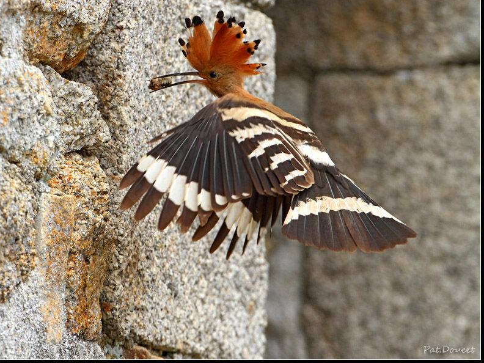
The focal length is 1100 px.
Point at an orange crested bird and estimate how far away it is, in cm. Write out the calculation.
Position in the image: (249, 164)
Opposite edges: (149, 86), (384, 249)
Size in the image = sqrt((384 - 149)^2 + (249 - 86)^2) = 286 px
Physical size: about 26.0 cm
Depth = focal length * physical size / size in the image = 1100 * 26.0 / 286 = 100.0 cm
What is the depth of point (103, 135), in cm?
99.2
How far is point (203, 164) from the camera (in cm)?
96.3
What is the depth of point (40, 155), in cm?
91.5
